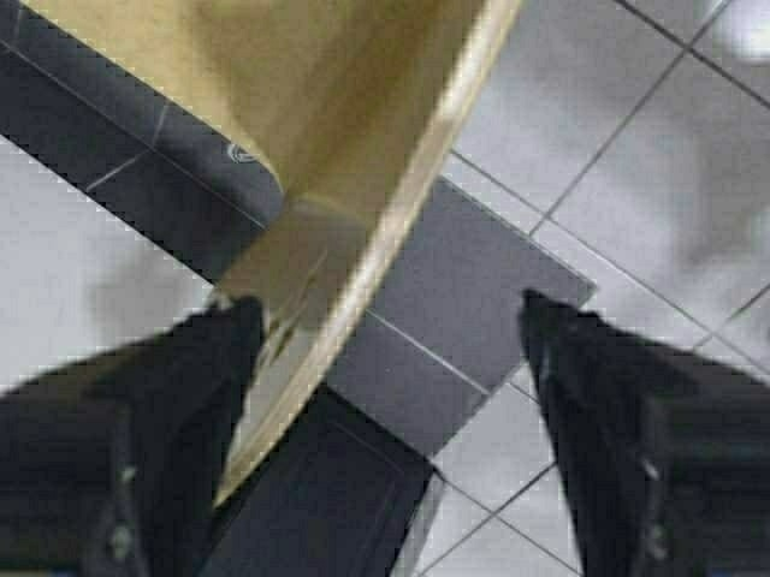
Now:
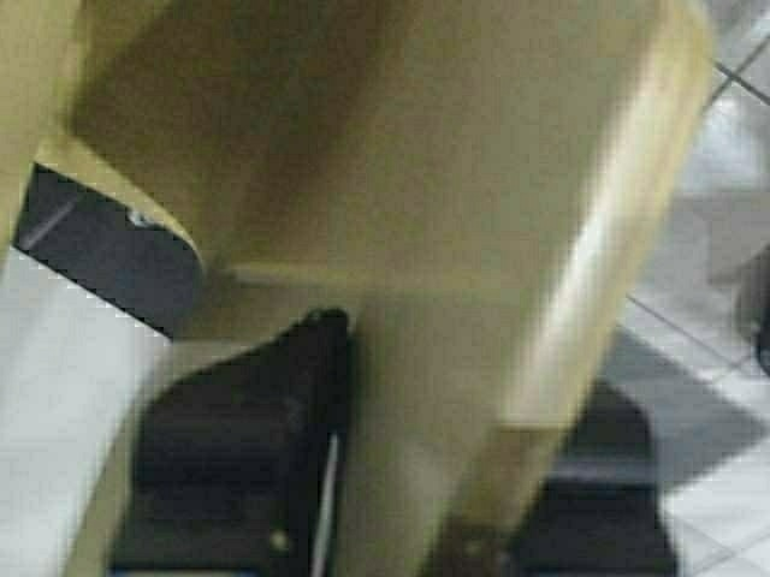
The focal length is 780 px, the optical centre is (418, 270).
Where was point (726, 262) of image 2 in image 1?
[714, 208]
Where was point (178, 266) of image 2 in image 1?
[237, 227]
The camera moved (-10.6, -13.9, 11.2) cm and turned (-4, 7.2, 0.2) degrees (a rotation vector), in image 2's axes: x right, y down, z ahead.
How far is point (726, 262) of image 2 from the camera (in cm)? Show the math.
Match in image 1: (714, 208)
Lens distortion: small
Corrected for the turn = (714, 208) rotated by (4, -7.2, -0.2) degrees = (608, 155)
Disparity in x = 608 − 726 = -118 px
Pixels from centre = 608 − 418 = 190 px
Depth = (focal length × move right − pixels from centre × move ahead) / disparity = (780 × (-10.6) − 190 × 11.2) / (-118) = (-8268 − 2128) / (-118) = -10396 / (-118) = 88.1 cm
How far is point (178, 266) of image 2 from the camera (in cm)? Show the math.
Match in image 1: (237, 227)
Lens distortion: small
Corrected for the turn = (237, 227) rotated by (4, -7.2, -0.2) degrees = (128, 170)
Disparity in y = 170 − 266 = -96 px
Pixels from centre = 170 − 270 = -100 px
Depth = (focal length × move down − pixels from centre × move ahead) / disparity = (780 × (-13.9) − (-100) × 11.2) / (-96) = (-10842 − (-1120)) / (-96) = -9722 / (-96) = 101.3 cm
